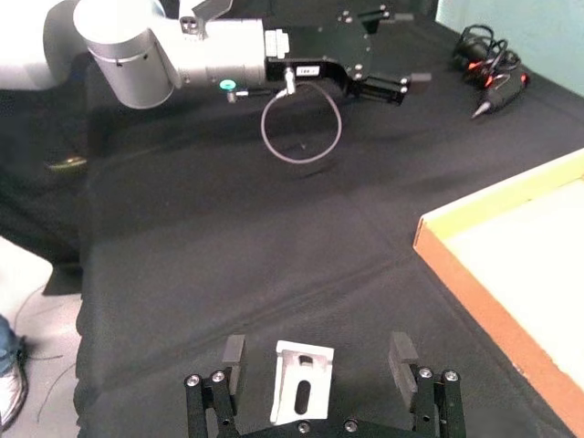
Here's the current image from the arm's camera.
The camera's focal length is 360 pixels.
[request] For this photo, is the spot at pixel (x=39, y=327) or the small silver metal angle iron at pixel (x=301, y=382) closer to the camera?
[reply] The small silver metal angle iron at pixel (x=301, y=382) sits closer.
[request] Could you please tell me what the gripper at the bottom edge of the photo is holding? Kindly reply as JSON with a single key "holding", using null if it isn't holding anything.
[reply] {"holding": null}
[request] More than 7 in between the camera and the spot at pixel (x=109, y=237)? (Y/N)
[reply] Y
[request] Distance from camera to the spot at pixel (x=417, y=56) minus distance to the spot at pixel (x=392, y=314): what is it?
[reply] The spot at pixel (x=417, y=56) is farther by 10.6 in.
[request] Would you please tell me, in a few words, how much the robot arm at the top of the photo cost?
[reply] Can't tell from the photo.
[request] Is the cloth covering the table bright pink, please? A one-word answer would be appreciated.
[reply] No
